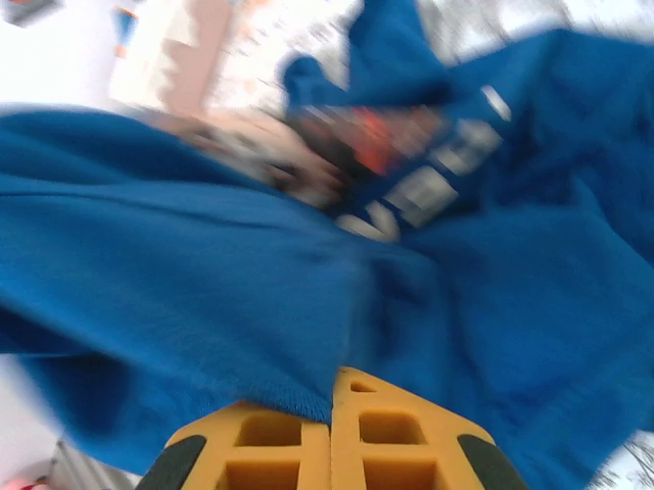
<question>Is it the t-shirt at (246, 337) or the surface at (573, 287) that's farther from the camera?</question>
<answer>The surface at (573, 287)</answer>
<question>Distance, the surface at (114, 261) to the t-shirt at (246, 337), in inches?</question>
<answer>Around 1.2 inches</answer>
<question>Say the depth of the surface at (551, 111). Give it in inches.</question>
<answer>Around 8.4 inches</answer>
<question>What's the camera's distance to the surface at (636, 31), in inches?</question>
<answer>Around 8.5 inches</answer>
